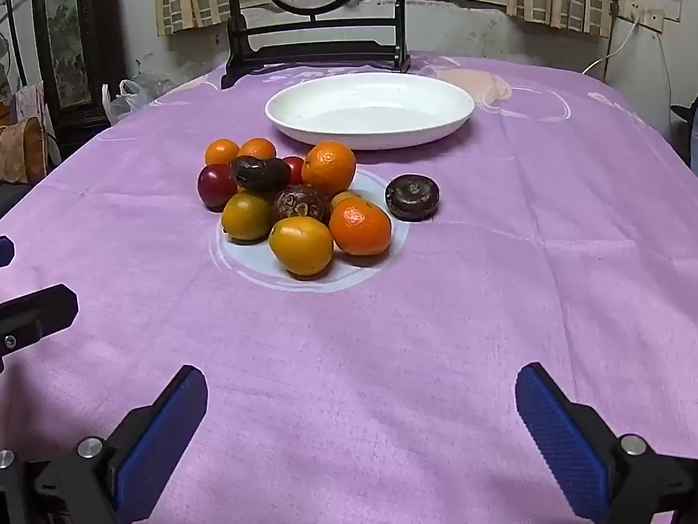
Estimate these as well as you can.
Operator: With the gripper opened to 3 centimetres, will the wrinkled dark brown fruit seen at (410, 195) fit between the fingers?
Robot: No
Operator: Which of the purple cloth seen at (363, 468) and the wrinkled dark brown fruit seen at (410, 195) is at the greater distance from the camera? Answer in a sentence.
Robot: Between the purple cloth seen at (363, 468) and the wrinkled dark brown fruit seen at (410, 195), the object deeper in the scene is the wrinkled dark brown fruit.
Operator: How far does the purple cloth seen at (363, 468) sit from the plate seen at (369, 111) (centimeters)? Answer in a sentence.
Robot: The plate seen at (369, 111) and the purple cloth seen at (363, 468) are 43.5 centimetres apart.
